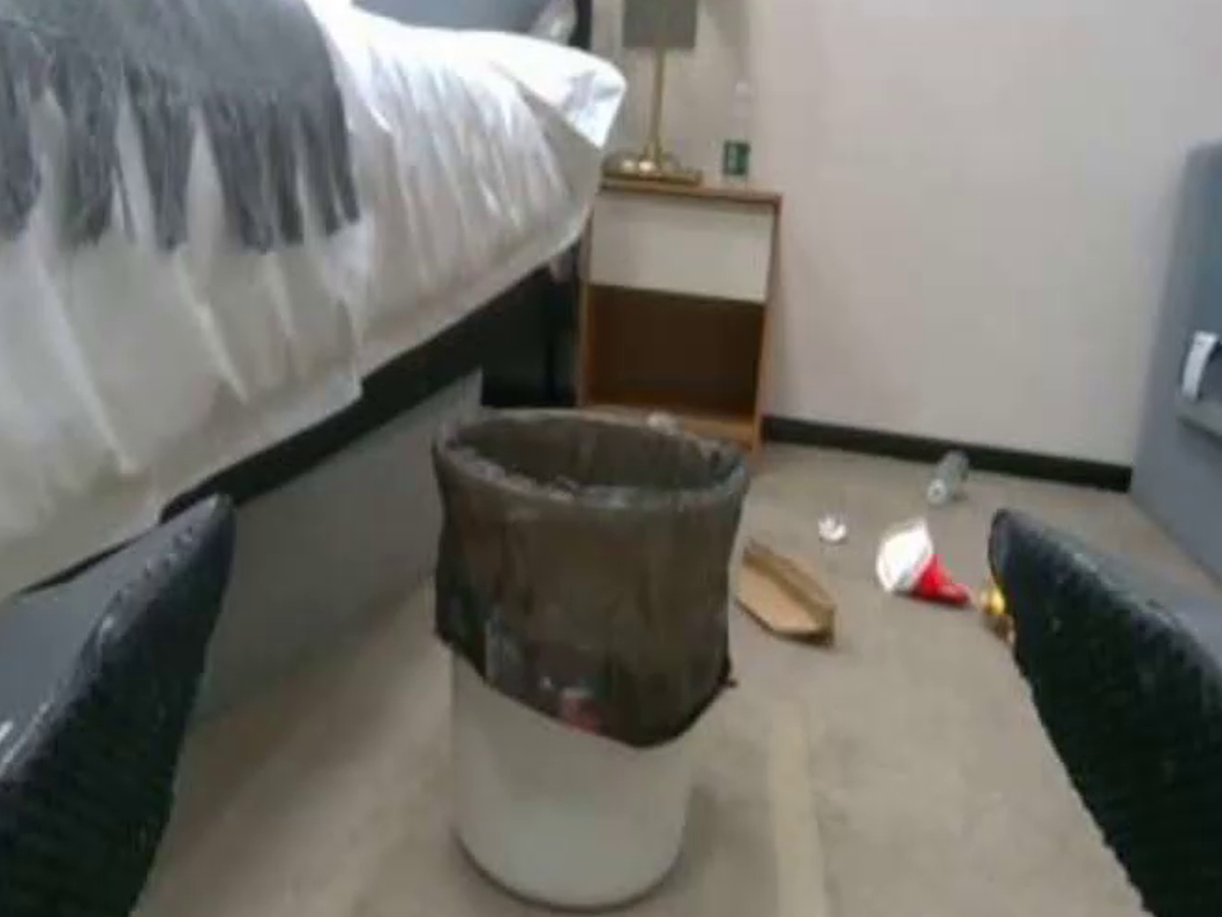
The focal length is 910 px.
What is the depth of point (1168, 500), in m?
1.708
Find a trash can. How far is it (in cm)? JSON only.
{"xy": [589, 524], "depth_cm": 61.0}
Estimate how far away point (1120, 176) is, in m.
1.802
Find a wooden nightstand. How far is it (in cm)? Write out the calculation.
Pixel: (682, 260)
Edge pixels: (581, 303), (767, 320)
Span in the image = √((767 - 581)² + (320 - 303)²) = 187 px
Real span ≈ 38.3 cm
Depth = focal length · real span / span in the image = 910 · 38.3 / 187 = 186.4 cm
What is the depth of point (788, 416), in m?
2.078
